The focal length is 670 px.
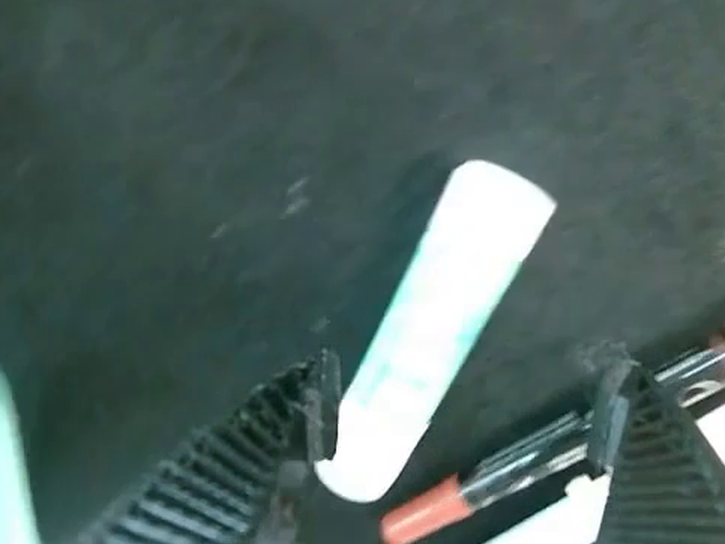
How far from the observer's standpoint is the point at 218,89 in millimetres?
145

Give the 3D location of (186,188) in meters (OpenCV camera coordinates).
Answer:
(-0.040, -0.019, 0.155)

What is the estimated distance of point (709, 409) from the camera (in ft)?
0.52

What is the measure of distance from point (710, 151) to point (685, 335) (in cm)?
4.3

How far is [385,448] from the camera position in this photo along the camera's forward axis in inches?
6.49

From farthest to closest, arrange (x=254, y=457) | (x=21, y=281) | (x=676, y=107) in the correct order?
1. (x=21, y=281)
2. (x=676, y=107)
3. (x=254, y=457)

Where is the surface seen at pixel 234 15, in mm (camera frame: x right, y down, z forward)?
(-26, -52, 139)

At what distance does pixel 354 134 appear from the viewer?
146 mm

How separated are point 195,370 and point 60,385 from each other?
0.04 meters

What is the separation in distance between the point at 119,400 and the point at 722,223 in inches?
6.04

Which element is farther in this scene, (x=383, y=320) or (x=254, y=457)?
(x=383, y=320)

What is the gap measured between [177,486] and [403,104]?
0.09 m

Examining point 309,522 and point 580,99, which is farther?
point 309,522

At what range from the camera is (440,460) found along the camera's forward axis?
0.18 meters

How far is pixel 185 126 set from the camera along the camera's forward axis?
0.488 feet

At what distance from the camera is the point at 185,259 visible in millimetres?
162

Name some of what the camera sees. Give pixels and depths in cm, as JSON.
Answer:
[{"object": "tube", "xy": [434, 319], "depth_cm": 15.3}]

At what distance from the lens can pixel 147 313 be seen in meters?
0.17
